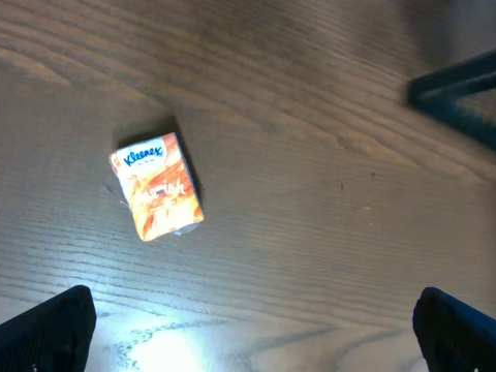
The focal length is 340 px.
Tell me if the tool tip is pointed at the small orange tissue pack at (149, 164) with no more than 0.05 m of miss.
no

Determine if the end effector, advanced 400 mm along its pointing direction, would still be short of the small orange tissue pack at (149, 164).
no

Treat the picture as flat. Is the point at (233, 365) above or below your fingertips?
below

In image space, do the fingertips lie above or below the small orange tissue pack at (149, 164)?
below

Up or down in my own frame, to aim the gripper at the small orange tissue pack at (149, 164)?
down

